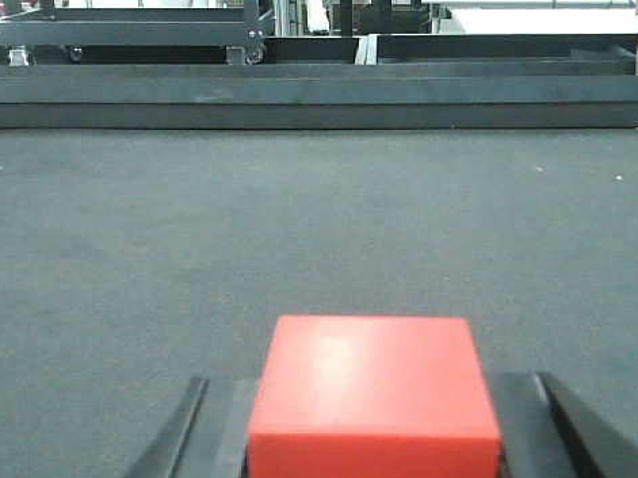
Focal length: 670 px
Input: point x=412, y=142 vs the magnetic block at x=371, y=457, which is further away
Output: Point x=412, y=142 is further away.
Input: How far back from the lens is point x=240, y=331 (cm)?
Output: About 53.9 centimeters from the camera.
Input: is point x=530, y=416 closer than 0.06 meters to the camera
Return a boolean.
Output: false
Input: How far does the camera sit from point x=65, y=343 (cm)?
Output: Approximately 53.5 centimeters.
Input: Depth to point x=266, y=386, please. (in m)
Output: I'd say 0.095 meters.
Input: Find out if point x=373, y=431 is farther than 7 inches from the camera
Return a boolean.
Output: false
